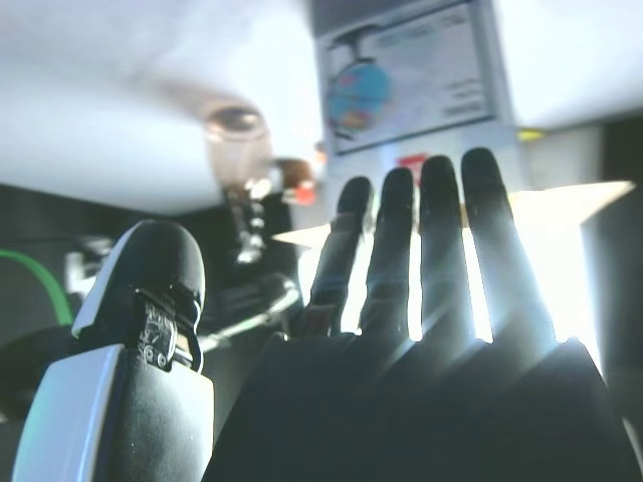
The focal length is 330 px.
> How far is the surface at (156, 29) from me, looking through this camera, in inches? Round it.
10 inches.
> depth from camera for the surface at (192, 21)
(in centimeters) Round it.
25 centimeters.
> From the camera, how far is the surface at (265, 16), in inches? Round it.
10 inches.
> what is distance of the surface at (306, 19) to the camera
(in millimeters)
254 millimeters.
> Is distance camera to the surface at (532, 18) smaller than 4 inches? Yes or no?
No.
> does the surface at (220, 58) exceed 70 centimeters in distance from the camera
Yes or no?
No.
